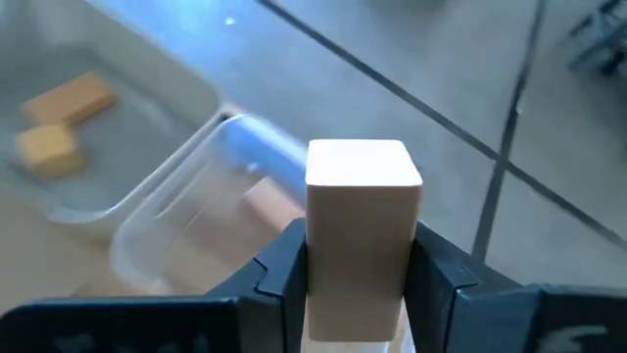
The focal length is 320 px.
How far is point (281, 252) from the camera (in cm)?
7.9
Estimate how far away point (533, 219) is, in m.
1.667
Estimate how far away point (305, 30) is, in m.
1.773
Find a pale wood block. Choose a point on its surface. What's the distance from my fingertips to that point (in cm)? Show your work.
Where the fingertips would meet: at (350, 232), depth ~ 10.9 cm
Pale wood block: at (362, 212), depth ~ 8.2 cm
Ahead = object depth - fingertip depth = 8.2 - 10.9 = -2.7 cm
Right of the fingertips ~ 0.1 cm
Down from the fingertips ~ -1.0 cm
Total distance = sqrt(ahead**2 + right**2 + down**2) = sqrt((-2.7)**2 + 0.1**2 + (-1.0)**2) = 2.9 cm
